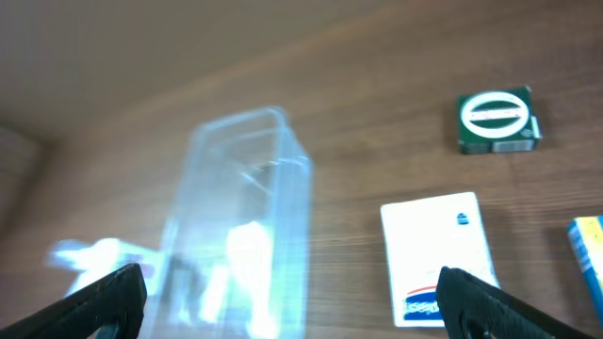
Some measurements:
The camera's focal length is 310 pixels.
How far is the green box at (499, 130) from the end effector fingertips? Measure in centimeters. Around 29.6 cm to the green box at (499, 130).
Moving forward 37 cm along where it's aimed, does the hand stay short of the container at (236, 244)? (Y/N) N.
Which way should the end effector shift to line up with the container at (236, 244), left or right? Going by the photo, left.
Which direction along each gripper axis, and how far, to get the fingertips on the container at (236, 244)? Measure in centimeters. Move the gripper 8.6 cm to the left, 19.1 cm down and 25.8 cm forward.
